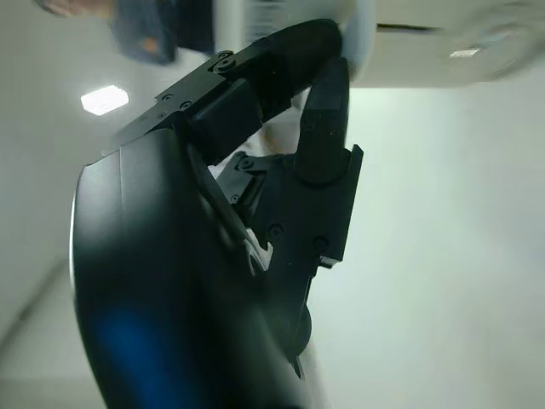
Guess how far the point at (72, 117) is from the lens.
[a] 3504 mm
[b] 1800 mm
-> [b] 1800 mm
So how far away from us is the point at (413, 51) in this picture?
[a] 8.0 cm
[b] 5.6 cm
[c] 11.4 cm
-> [c] 11.4 cm
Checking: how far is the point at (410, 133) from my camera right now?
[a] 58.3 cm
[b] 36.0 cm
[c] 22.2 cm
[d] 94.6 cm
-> [c] 22.2 cm
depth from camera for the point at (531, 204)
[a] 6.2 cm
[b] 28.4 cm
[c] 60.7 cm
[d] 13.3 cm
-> [d] 13.3 cm
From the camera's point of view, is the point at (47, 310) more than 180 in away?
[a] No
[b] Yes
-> [a] No
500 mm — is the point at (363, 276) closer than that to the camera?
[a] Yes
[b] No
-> [a] Yes
